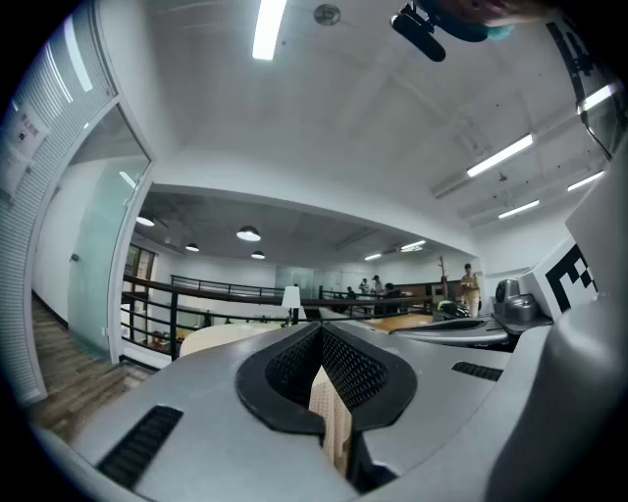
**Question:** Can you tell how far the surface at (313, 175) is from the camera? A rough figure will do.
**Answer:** Looks like 197 cm.

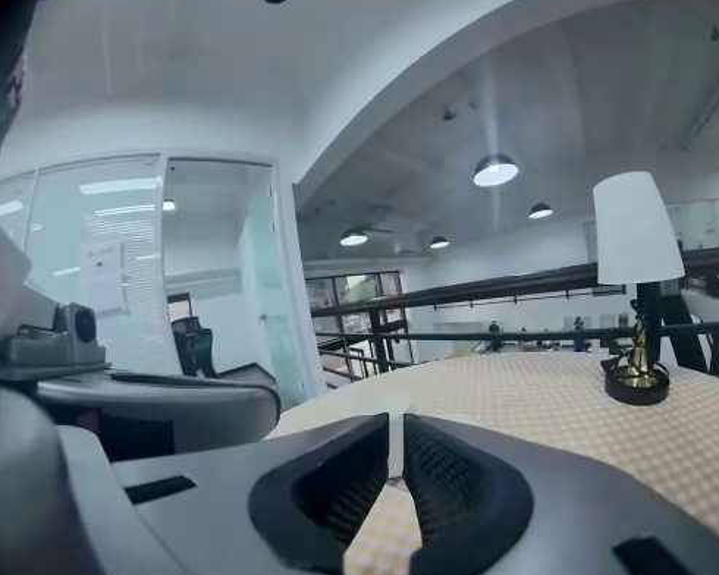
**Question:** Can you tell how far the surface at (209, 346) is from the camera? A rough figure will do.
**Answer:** Looks like 204 cm.

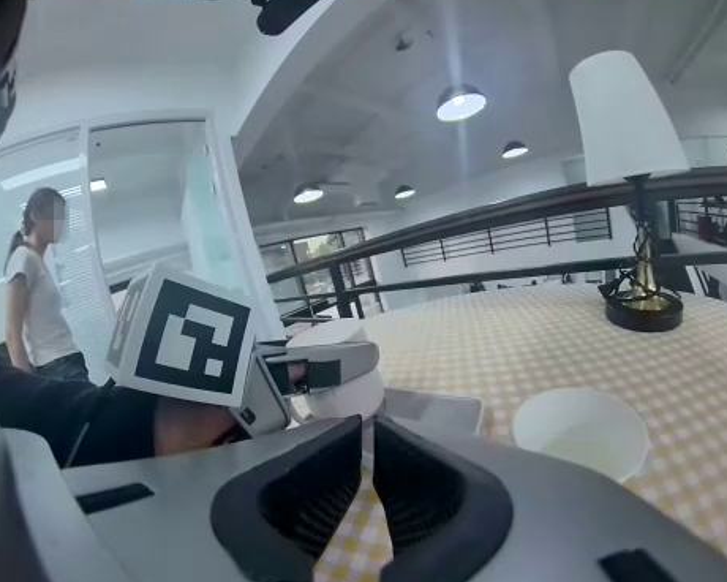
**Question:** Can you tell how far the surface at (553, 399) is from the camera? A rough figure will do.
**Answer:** Looks like 17 cm.

